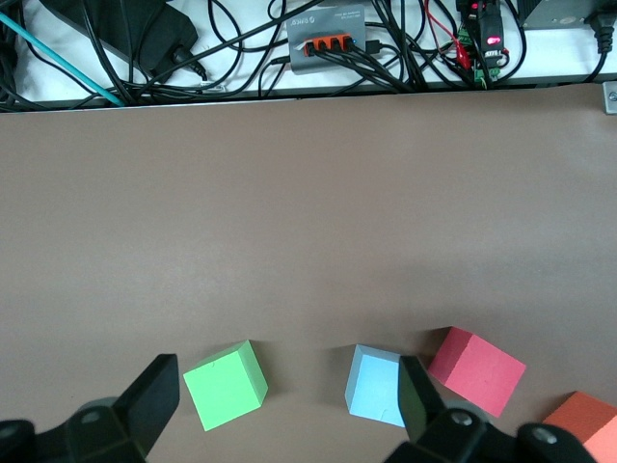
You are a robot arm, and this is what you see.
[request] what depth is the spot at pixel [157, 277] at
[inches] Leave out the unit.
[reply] 17.3
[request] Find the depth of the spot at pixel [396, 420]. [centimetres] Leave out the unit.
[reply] 36.6
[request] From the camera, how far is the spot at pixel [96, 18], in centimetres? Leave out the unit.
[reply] 45.4
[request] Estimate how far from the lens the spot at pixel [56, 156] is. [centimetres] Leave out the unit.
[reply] 45.6
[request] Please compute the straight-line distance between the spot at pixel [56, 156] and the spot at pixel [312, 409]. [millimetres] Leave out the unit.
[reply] 433
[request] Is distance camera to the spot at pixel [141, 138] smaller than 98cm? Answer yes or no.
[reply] Yes
